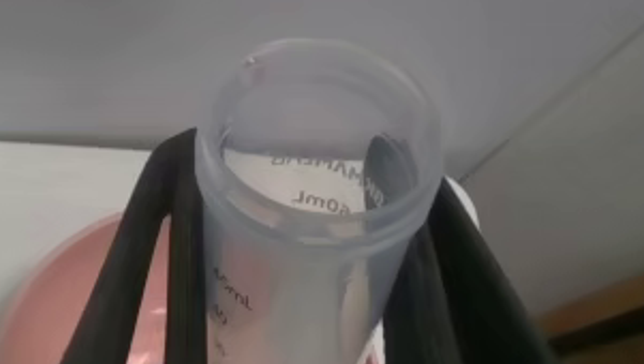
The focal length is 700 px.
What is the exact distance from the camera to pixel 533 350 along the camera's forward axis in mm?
88

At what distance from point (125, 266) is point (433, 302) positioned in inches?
1.68

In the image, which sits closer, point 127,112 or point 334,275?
point 334,275

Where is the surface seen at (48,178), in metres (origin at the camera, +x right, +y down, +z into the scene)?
(-0.139, -0.002, 0.338)

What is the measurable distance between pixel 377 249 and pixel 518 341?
0.022m

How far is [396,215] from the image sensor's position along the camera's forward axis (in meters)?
0.100

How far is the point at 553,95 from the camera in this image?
1.212 feet

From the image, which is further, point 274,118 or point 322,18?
point 322,18

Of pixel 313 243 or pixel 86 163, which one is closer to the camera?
pixel 313 243

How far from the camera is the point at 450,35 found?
30.6 centimetres

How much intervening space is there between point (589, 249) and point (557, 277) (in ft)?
0.316

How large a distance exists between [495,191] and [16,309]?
331mm

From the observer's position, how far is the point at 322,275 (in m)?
0.101

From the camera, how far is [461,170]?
443mm

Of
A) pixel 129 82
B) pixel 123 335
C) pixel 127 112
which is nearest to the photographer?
pixel 123 335

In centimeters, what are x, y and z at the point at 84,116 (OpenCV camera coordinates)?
(-11.6, -3.2, 32.9)

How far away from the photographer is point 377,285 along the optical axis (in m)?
0.107

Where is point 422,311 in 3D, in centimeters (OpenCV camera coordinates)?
(1.3, 1.7, 9.5)

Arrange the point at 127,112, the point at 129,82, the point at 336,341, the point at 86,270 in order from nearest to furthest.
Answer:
the point at 336,341
the point at 86,270
the point at 129,82
the point at 127,112

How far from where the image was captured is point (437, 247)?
0.345ft

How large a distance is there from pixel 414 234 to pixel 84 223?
26.7 centimetres

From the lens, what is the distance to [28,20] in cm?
25.9
